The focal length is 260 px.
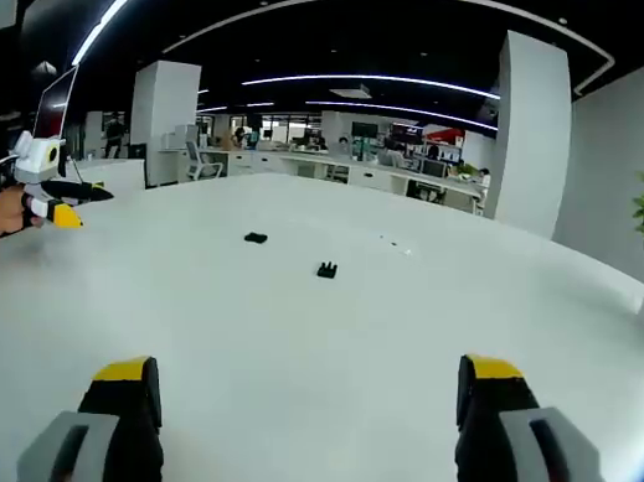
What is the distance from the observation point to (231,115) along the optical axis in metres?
4.89

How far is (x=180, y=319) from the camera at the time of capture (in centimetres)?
18.5

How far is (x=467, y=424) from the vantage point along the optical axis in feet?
0.20

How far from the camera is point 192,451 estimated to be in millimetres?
88

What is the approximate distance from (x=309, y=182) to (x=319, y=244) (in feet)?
1.98

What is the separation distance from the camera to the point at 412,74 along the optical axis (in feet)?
11.89

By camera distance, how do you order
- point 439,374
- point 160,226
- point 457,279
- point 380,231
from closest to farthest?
point 439,374, point 457,279, point 160,226, point 380,231

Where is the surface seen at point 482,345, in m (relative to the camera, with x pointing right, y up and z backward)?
(0.146, -0.092, -0.192)

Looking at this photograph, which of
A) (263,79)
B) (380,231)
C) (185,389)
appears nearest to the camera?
(185,389)

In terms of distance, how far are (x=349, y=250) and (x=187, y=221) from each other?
0.908 ft

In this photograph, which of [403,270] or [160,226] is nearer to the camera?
[403,270]

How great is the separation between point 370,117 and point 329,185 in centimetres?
490.8

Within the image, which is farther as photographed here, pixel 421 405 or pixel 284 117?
pixel 284 117

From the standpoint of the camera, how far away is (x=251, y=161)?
2.79m

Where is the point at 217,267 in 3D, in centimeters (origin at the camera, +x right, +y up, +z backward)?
(-11.6, -2.9, -27.6)

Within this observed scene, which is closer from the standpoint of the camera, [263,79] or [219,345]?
[219,345]

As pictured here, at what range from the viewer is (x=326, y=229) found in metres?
0.44

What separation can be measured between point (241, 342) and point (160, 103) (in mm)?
4995

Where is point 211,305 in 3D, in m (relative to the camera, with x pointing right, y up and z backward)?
(-0.096, -0.056, -0.210)

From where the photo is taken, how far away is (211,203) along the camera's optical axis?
0.53 meters

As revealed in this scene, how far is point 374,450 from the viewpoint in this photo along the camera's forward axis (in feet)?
0.34

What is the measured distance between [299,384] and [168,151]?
4909 millimetres

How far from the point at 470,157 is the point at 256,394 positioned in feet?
20.58
